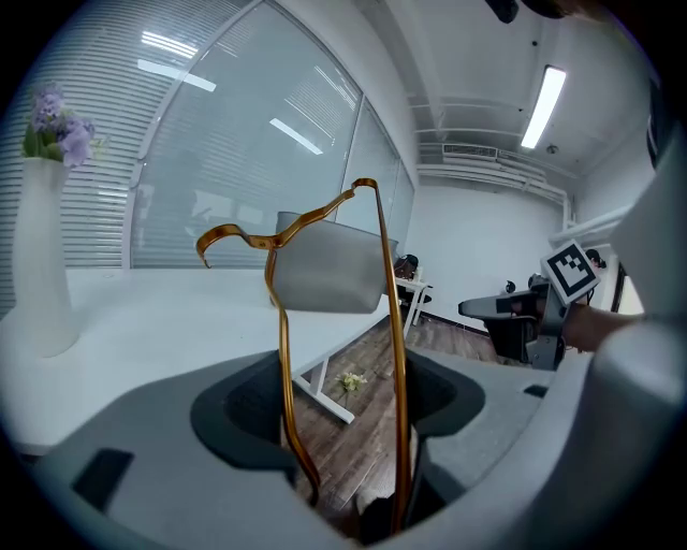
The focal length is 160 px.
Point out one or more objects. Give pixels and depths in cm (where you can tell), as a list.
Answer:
- container (327, 274): 41.1 cm
- hanger (394, 322)

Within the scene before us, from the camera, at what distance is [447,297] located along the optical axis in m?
2.81

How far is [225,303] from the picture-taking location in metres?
0.34

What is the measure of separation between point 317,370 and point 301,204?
972 mm

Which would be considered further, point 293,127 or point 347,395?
point 347,395

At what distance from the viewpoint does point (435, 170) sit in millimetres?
2526

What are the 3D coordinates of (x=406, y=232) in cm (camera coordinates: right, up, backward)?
(118.9, 77.1, -294.2)

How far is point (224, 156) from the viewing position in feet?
1.56

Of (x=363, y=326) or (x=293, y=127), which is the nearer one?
(x=363, y=326)

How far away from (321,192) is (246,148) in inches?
20.38

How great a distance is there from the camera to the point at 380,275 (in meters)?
0.48

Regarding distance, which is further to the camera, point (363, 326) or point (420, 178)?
point (420, 178)

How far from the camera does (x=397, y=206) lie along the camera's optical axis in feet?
7.33

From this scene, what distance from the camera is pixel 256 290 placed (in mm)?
474

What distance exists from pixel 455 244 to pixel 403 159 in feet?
6.04

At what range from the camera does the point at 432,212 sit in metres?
2.90

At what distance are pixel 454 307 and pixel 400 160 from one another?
107.80 inches

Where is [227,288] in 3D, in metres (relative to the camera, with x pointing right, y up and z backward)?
(-0.348, -0.047, -0.421)
